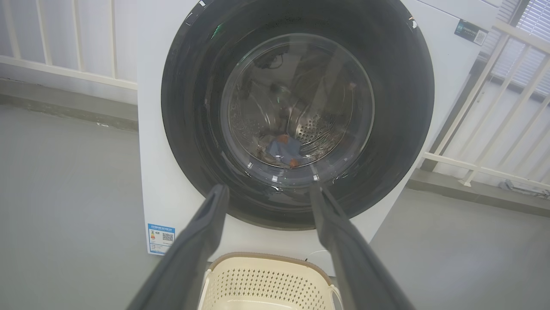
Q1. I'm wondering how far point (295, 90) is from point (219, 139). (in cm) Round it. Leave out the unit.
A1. 18

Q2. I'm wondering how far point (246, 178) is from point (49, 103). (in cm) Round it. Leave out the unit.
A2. 128

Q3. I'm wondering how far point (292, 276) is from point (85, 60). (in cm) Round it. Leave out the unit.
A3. 132

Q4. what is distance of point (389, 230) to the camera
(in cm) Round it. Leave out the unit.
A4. 90

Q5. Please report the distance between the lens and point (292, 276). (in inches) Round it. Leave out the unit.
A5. 20

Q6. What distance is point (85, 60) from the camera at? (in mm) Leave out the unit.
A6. 990

